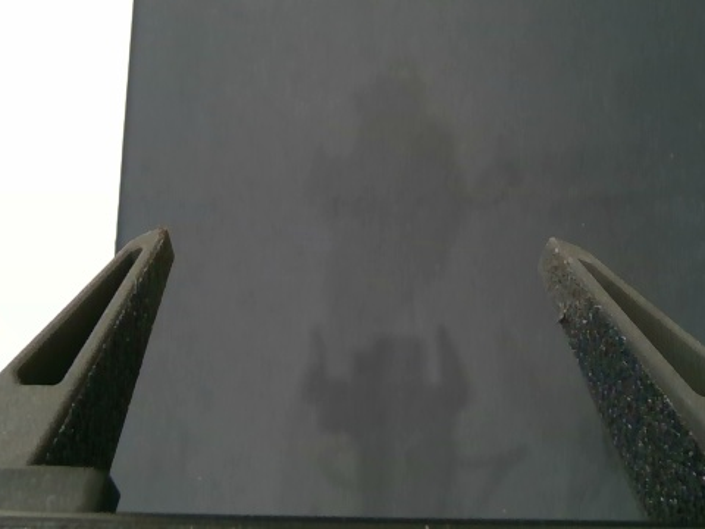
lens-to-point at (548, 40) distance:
17in.
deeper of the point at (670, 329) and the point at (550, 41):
The point at (550, 41).
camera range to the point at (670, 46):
17in.
